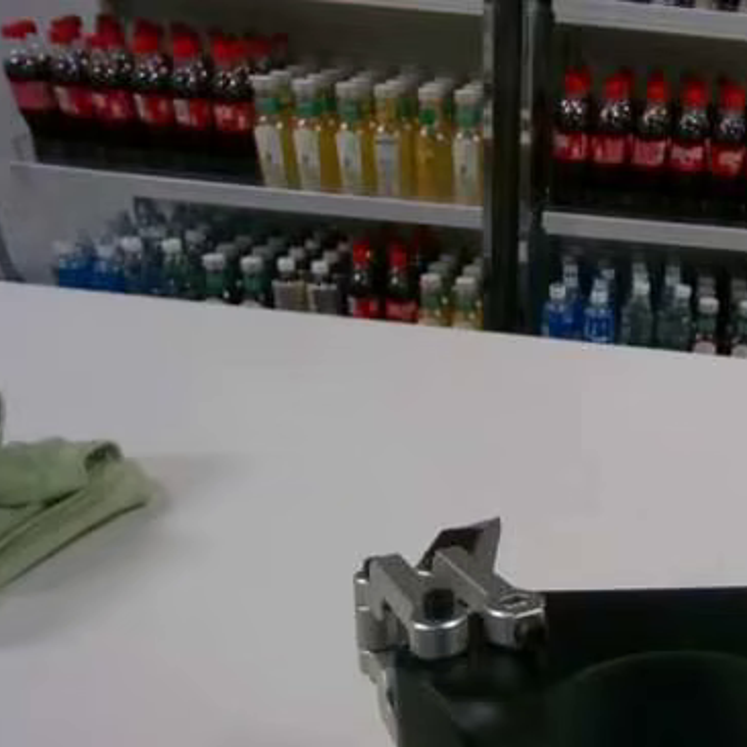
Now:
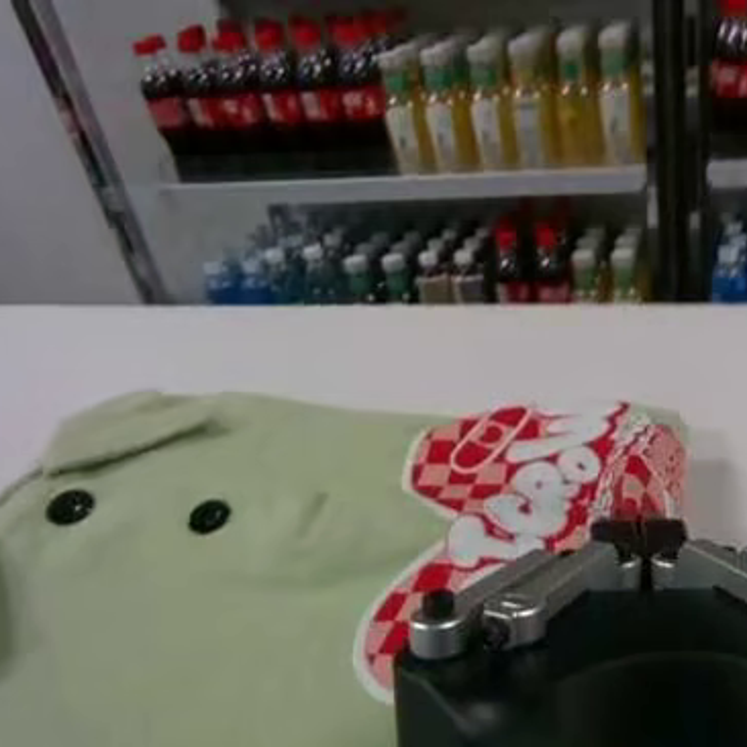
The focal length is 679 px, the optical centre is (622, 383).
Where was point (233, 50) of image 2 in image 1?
[108, 47]
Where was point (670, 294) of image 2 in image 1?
[499, 322]
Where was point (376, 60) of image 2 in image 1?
[251, 80]
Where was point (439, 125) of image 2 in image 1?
[305, 147]
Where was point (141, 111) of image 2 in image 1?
[3, 89]
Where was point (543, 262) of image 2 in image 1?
[393, 280]
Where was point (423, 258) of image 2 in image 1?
[281, 263]
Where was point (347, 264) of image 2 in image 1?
[206, 260]
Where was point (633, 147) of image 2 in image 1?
[479, 191]
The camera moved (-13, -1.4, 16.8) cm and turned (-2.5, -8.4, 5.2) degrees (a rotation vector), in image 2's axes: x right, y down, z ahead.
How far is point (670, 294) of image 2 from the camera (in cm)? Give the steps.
Same point in image 1: (499, 322)
Lens distortion: small
Without the rotation = (499, 322) rotated by (2.5, 8.4, -5.2) degrees = (593, 300)
Shift in x = 593 - 670 = -77 px
Pixels from centre = 593 - 622 = -29 px
Depth = (focal length * move right - pixels from centre * move ahead) / shift = (679 * (-13) - (-29) * 16.8) / (-77) = (-8827 - (-487.2)) / (-77) = -8339.8 / (-77) = 108.3 cm
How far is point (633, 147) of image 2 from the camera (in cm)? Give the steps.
Same point in image 1: (479, 191)
Lens distortion: small
Without the rotation = (479, 191) rotated by (2.5, 8.4, -5.2) degrees = (561, 172)
Shift in x = 561 - 633 = -72 px
Pixels from centre = 561 - 622 = -61 px
Depth = (focal length * move right - pixels from centre * move ahead) / shift = (679 * (-13) - (-61) * 16.8) / (-72) = (-8827 - (-1024.8)) / (-72) = -7802.2 / (-72) = 108.4 cm
